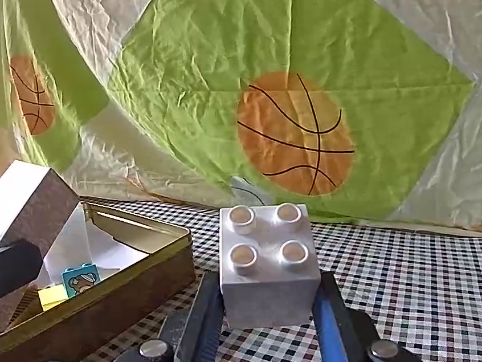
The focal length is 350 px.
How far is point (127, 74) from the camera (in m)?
0.485
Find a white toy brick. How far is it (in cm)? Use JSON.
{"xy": [269, 263], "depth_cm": 10.6}
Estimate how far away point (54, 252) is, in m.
0.302
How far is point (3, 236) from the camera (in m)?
0.116
